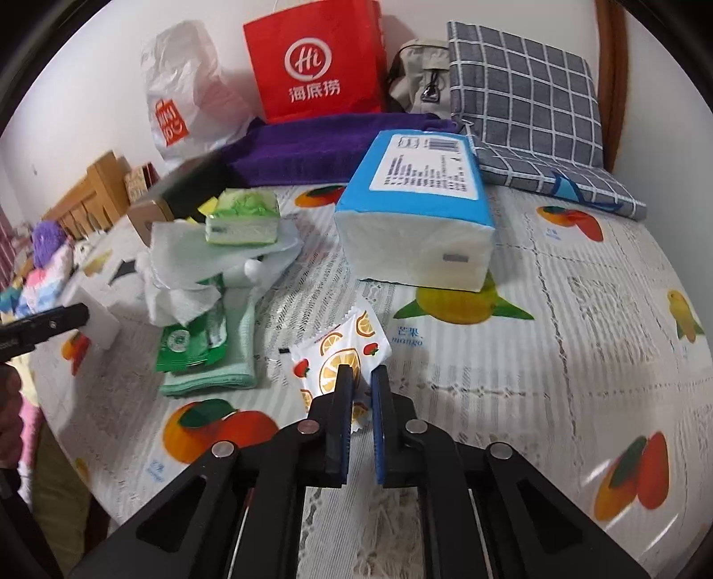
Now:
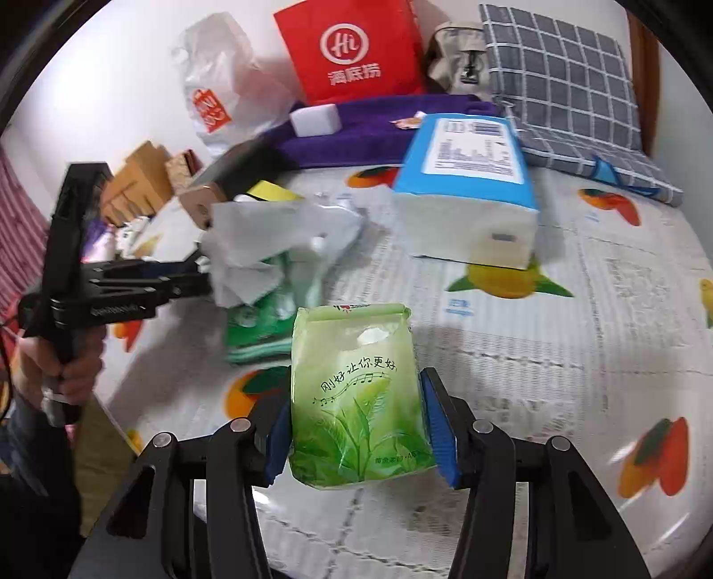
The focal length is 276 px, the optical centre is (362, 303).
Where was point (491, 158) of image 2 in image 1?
[444, 173]
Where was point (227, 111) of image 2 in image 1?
[186, 124]
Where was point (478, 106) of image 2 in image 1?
[436, 124]
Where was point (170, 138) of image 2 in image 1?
[131, 149]
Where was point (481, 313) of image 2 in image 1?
[432, 342]
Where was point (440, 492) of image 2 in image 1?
[393, 536]
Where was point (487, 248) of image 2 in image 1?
[438, 270]
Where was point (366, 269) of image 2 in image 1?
[307, 294]
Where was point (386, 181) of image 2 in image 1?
[334, 200]
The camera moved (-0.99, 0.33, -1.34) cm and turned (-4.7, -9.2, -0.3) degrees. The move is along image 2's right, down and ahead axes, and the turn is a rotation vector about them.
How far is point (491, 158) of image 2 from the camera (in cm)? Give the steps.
Match in image 1: (444, 173)
Lens distortion: too large to triangulate
Depth ~ 15.5 cm
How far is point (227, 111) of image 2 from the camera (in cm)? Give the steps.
Match in image 1: (186, 124)
Lens distortion: too large to triangulate
Depth ~ 38.8 cm
